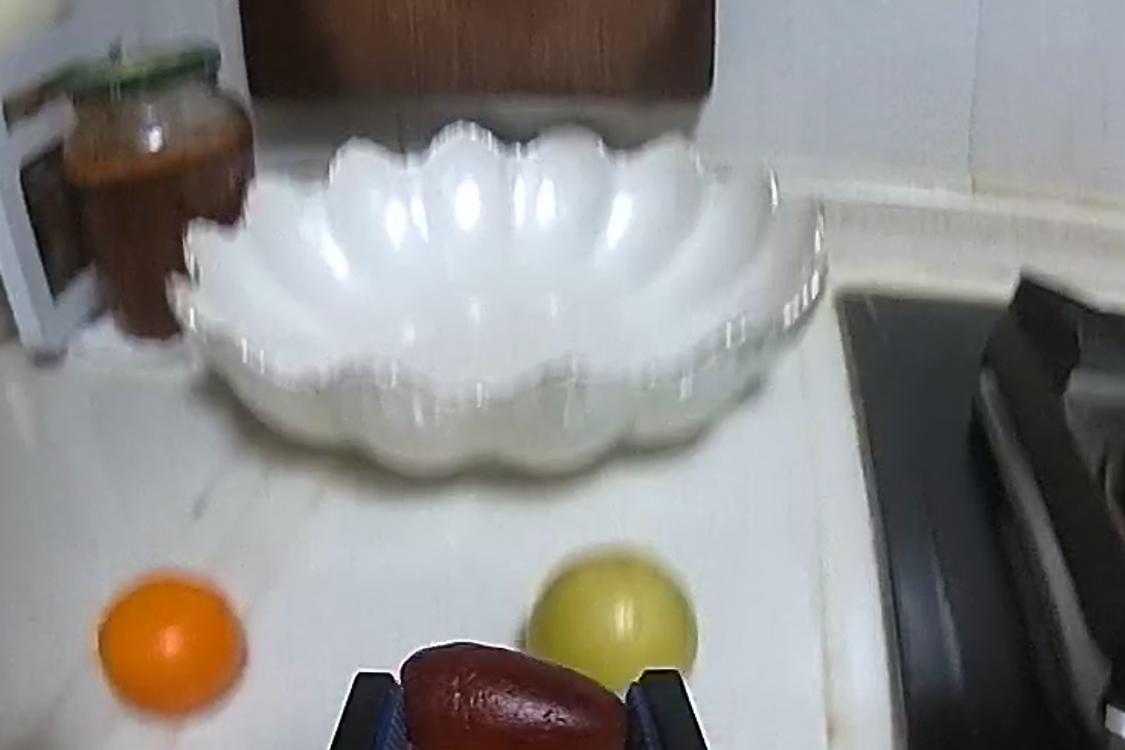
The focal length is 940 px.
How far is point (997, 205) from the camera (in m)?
0.476
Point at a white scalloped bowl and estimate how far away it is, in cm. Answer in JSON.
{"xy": [557, 301], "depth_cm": 46.6}
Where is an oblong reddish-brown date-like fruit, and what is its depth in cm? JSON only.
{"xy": [488, 714], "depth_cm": 11.5}
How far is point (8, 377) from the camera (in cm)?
45.9
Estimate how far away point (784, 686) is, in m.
0.264
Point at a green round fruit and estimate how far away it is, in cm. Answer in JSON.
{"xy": [616, 618], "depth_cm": 24.0}
